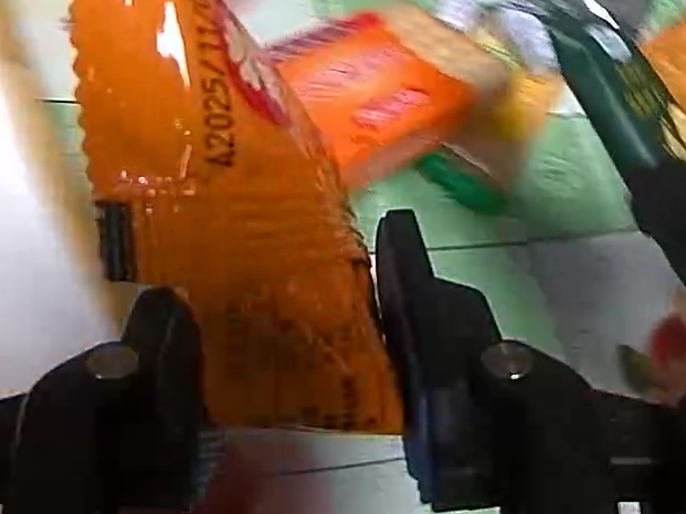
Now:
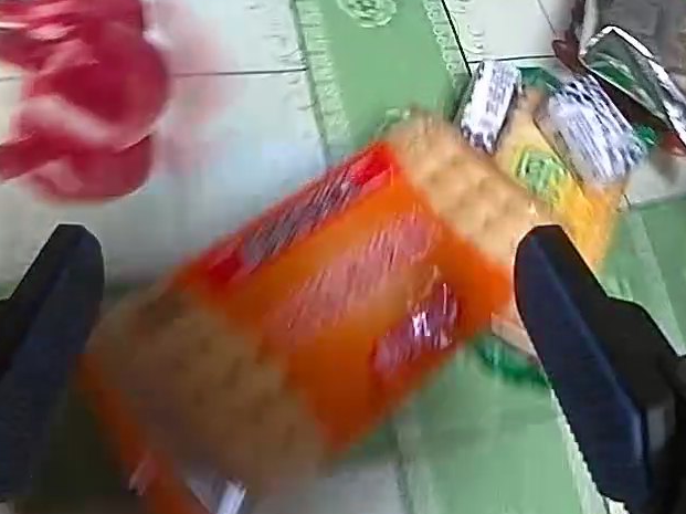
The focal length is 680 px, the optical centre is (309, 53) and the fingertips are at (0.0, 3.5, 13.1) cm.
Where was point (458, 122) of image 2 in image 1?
[433, 14]
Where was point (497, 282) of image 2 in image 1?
[459, 93]
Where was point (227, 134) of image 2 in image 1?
[255, 22]
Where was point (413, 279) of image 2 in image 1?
[392, 81]
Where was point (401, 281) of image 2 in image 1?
[382, 80]
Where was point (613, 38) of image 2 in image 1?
out of view
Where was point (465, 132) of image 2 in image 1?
[438, 19]
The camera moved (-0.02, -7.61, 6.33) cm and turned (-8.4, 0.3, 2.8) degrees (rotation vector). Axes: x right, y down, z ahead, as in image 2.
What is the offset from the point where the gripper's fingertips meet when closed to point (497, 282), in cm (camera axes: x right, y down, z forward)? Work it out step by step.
In image 1: (459, 93)
Lens distortion: large, but it mostly cancels out here
With the camera's turn undone = (459, 93) rotated by (8.4, -0.3, -2.8) degrees = (455, -14)
Shift in y = -14 - 282 = -296 px
Pixels from centre = -14 - 53 = -67 px
Depth = (focal length * move down - pixels from centre * move ahead) / shift = (680 * (-7.61) - (-67) * 6.33) / (-296) = (-5174.8 - (-424.11)) / (-296) = -4750.69 / (-296) = 16.0 cm
Right of the camera ~ 4.7 cm
Down from the camera ~ 5.8 cm
From the fingertips = (right, down, depth) - fingertips = (4.7, 5.8, 16.0) - (0.0, 3.5, 13.1) = (4.7, 2.3, 2.9) cm
Would closing now pinch that exact spot? no
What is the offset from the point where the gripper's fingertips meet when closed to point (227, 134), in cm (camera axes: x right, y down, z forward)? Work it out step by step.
In image 1: (255, 22)
Lens distortion: small
With the camera's turn undone = (255, 22) rotated by (8.4, -0.3, -2.8) degrees = (246, -76)
Shift in y = -76 - 134 = -210 px
Pixels from centre = -76 - 53 = -129 px
Depth = (focal length * move down - pixels from centre * move ahead) / shift = (680 * (-7.61) - (-129) * 6.33) / (-210) = (-5174.8 - (-816.57)) / (-210) = -4358.23 / (-210) = 20.8 cm
Right of the camera = (x - centre x) * depth / focal length = (227 - 309) * 20.8 / 680 = -2.5 cm
Down from the camera = (y - centre y) * depth / focal length = (134 - 53) * 20.8 / 680 = 2.5 cm
From the fingertips = (right, down, depth) - fingertips = (-2.5, 2.5, 20.8) - (0.0, 3.5, 13.1) = (-2.5, -1.0, 7.7) cm
Would closing now pinch that exact spot? no
